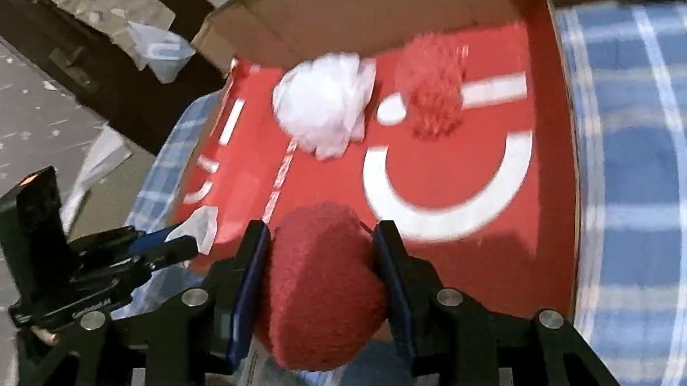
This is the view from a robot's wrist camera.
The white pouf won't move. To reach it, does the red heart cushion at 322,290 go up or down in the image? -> up
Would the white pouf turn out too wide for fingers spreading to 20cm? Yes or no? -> no
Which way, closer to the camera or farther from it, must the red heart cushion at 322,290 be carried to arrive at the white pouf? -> farther
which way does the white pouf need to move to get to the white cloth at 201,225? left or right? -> left
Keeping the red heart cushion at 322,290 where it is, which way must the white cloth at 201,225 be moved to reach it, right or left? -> right
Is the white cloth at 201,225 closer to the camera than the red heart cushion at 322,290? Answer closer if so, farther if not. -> farther
